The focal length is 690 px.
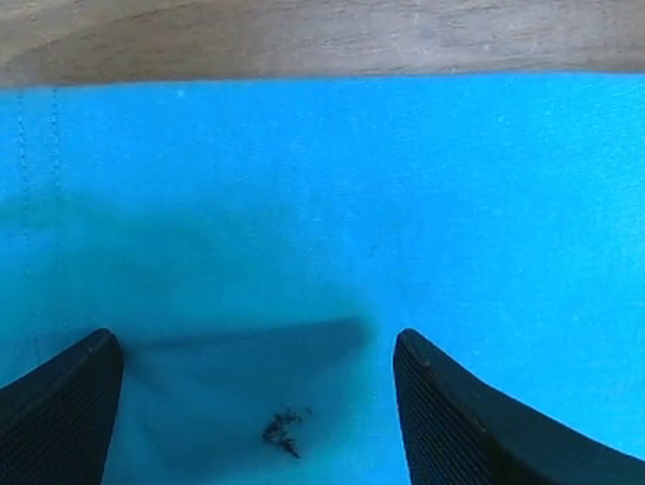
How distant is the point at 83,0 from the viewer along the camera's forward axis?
13.6cm

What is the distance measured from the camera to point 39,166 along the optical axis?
137 mm

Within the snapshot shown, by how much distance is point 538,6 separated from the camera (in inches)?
6.48

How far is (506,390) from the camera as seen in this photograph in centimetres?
17.6

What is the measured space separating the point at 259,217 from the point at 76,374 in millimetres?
54

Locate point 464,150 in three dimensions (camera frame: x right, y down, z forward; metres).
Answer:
(0.033, -0.021, 0.163)

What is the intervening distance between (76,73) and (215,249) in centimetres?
4.7

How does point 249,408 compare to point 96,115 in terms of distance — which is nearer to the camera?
point 96,115

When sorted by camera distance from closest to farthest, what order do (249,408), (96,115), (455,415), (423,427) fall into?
(455,415) < (423,427) < (96,115) < (249,408)

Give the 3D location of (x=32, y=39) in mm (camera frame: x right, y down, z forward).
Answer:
(-58, -40, 135)

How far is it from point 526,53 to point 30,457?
5.36 inches

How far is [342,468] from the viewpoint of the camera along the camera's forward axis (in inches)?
6.59

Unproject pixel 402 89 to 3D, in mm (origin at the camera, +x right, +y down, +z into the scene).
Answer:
(18, -34, 157)

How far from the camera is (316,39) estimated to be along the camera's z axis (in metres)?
0.151

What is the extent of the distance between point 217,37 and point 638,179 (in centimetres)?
11.0

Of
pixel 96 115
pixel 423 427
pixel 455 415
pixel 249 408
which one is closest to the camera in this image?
pixel 455 415

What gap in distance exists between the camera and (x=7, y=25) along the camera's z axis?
0.437 feet

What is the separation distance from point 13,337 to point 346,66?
0.306 feet

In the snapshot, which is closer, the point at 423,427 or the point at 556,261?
the point at 423,427

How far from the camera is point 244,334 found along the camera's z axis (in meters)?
0.156

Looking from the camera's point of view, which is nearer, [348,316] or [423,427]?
[423,427]

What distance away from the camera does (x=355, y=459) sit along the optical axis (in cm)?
16.8

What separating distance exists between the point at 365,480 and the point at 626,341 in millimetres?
77
